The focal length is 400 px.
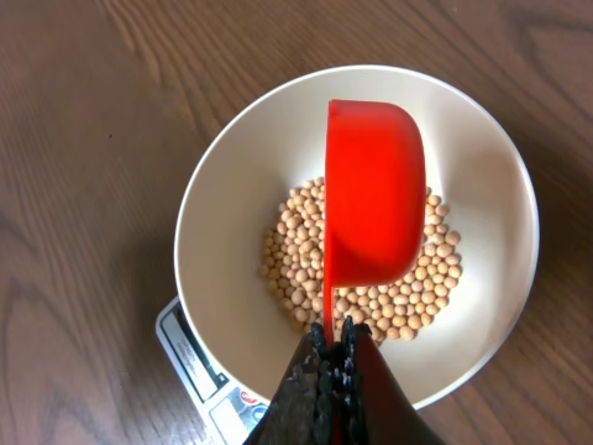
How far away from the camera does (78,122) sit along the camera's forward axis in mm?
408

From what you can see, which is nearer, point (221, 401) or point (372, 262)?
point (372, 262)

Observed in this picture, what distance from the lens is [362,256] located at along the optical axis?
4.10 inches

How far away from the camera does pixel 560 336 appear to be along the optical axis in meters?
0.224

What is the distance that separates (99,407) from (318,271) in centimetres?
20.2

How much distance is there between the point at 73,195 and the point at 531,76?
395 millimetres

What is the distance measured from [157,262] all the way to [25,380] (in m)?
0.141

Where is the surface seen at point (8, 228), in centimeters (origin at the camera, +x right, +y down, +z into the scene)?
(-26.9, 0.5, 39.2)

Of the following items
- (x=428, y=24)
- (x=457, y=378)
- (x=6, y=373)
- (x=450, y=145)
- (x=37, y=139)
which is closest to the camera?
(x=457, y=378)

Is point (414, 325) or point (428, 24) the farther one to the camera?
point (428, 24)

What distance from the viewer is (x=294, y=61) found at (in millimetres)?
349

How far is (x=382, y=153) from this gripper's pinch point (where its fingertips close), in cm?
5.6

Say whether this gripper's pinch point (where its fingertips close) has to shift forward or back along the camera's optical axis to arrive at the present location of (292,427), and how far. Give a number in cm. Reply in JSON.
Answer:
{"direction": "back", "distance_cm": 3.3}

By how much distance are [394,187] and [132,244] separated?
11.31 inches

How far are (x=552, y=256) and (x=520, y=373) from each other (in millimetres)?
74

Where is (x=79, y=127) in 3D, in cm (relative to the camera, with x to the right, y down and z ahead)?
(-21.1, -9.3, 40.5)

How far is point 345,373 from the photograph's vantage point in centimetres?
7.7

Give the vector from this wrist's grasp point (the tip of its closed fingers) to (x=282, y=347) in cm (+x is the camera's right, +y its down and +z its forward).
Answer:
(-1.4, 3.2, 11.8)

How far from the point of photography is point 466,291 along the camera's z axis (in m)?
0.204

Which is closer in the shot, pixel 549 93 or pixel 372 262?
pixel 372 262

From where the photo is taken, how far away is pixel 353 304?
22.5 centimetres

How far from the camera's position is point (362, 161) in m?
0.104

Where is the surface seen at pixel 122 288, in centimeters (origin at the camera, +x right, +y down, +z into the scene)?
(-13.8, 5.3, 33.0)

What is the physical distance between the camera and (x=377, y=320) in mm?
219

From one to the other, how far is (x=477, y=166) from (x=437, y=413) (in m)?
0.147

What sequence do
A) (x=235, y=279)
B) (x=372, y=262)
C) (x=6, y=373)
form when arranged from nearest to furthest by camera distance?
1. (x=372, y=262)
2. (x=235, y=279)
3. (x=6, y=373)

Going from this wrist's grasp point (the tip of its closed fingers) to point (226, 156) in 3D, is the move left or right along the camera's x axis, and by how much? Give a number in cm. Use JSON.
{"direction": "left", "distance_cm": 4.4}
